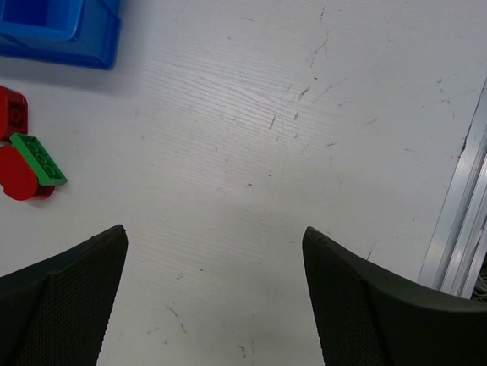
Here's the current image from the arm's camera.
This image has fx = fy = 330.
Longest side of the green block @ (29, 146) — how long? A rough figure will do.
0.07 m.
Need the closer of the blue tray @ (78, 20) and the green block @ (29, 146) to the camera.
The blue tray.
